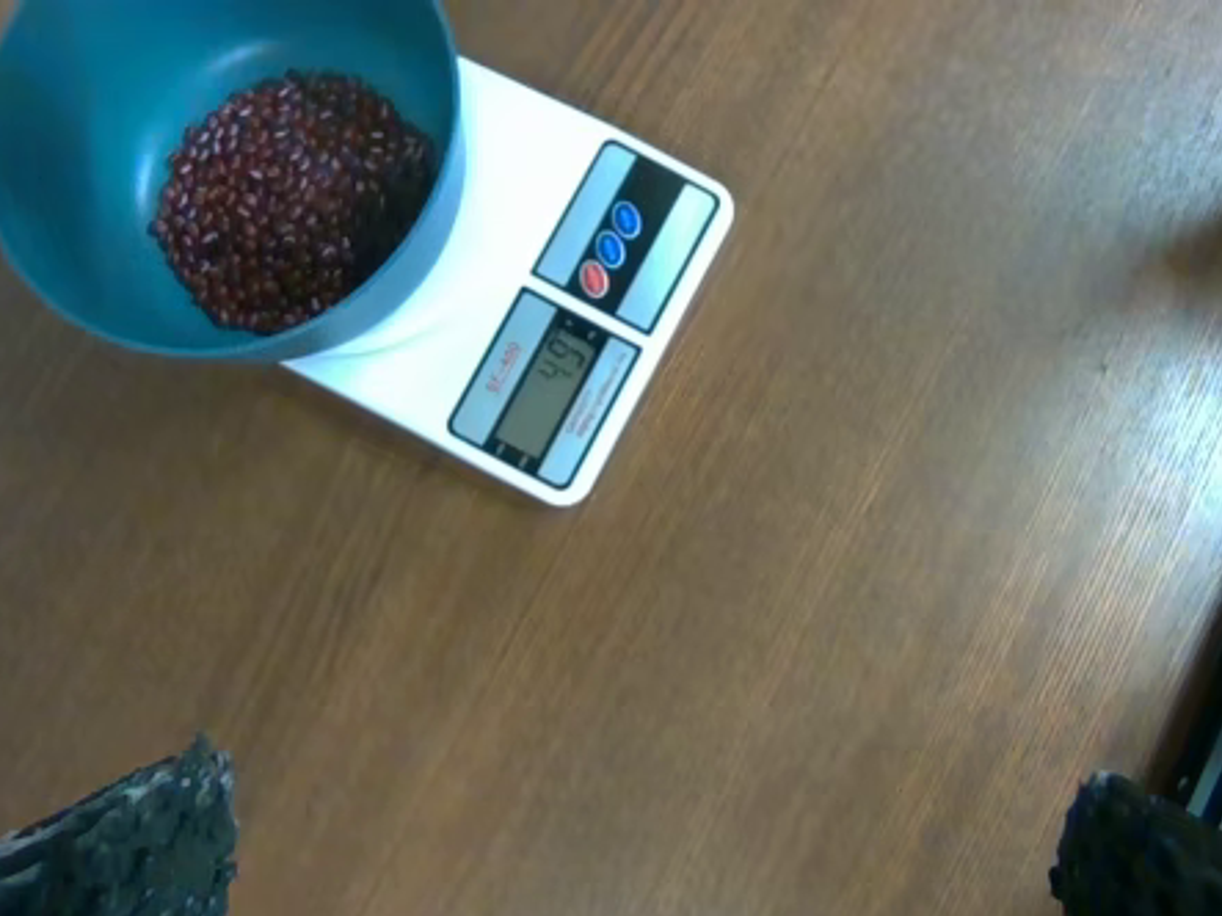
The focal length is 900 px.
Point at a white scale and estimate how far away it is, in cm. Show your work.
Location: (533, 329)
Opposite edges: (430, 444), (602, 123)
Size in the image = √((602 − 430)² + (444 − 123)²) = 364 px
Physical size ≈ 15.4 cm
Distance = focal length × physical size / size in the image = 900 × 15.4 / 364 = 38.1 cm
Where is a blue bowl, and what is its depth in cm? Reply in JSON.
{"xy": [111, 73], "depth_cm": 33.7}
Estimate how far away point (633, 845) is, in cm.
35.8
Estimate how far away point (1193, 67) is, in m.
0.396
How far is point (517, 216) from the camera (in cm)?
37.2
